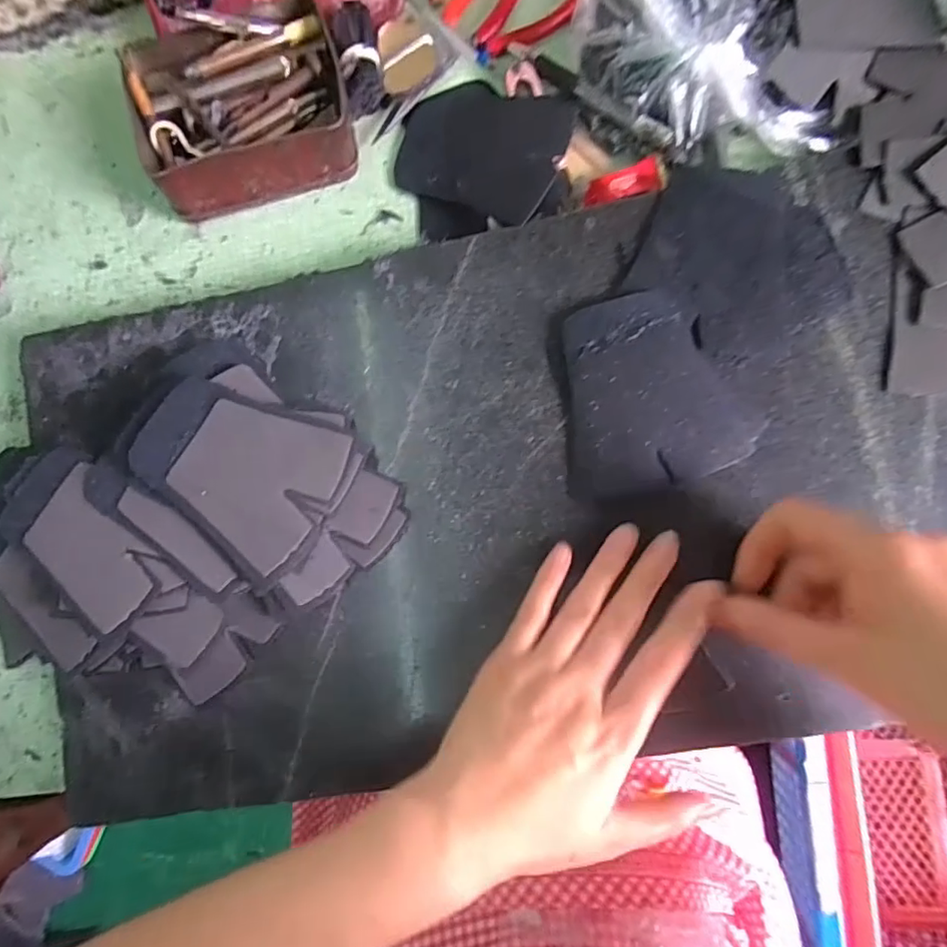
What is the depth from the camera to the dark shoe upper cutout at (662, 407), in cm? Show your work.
Edge pixels: (662, 290), (662, 489)
Real span across the line of sight: about 10.6 cm
Span in the image = 489 - 290 = 199 px
Focal length: about 550 px
Distance = focal length * real span / span in the image = 550 * 10.6 / 199 = 29.3 cm
